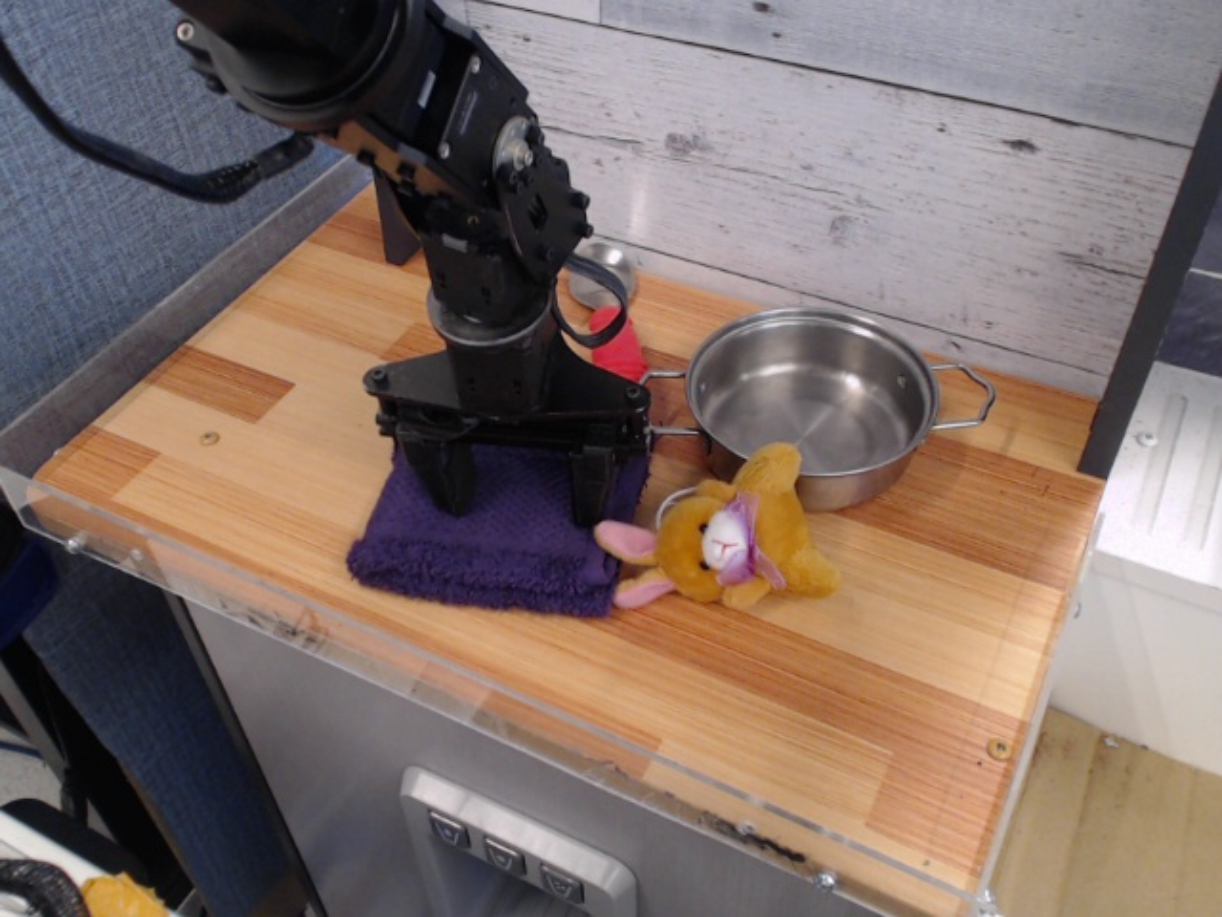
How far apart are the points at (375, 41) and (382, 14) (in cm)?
0.5
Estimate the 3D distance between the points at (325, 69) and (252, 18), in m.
0.017
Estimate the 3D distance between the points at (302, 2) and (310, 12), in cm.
0.3
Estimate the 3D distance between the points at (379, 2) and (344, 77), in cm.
1.7
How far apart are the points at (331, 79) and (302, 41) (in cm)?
1.2
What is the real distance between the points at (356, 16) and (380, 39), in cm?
0.7
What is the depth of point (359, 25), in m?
0.231
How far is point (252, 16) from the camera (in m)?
0.220
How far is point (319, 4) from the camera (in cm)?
22.5
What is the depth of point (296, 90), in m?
0.239
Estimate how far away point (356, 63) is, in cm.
23.6
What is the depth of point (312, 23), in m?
0.224
